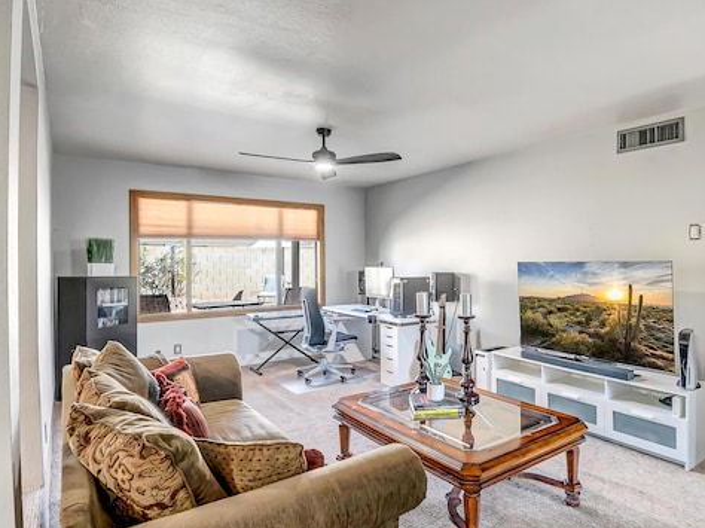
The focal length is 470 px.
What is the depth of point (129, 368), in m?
2.15
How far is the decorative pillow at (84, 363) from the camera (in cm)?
213.2
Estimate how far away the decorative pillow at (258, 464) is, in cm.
144.6
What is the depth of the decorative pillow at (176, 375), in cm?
272.1
